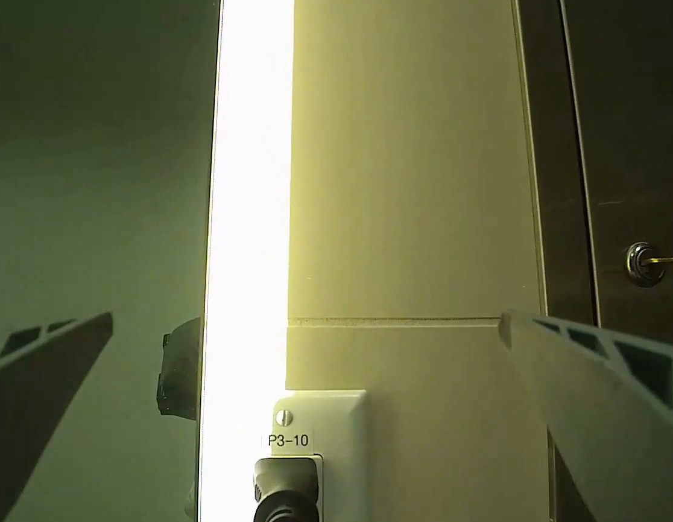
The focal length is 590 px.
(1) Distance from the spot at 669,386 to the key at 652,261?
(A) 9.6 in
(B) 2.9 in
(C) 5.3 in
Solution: (A)
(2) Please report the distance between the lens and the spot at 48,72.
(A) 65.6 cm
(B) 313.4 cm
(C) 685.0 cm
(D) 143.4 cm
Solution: (D)
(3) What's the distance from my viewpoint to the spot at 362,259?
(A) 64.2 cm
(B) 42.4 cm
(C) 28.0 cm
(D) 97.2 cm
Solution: (C)
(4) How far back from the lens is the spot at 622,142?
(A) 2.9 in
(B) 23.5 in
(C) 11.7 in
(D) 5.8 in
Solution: (C)
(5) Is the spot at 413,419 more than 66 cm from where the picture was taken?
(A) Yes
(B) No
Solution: (B)
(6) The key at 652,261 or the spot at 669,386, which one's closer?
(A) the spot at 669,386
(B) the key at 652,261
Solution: (A)
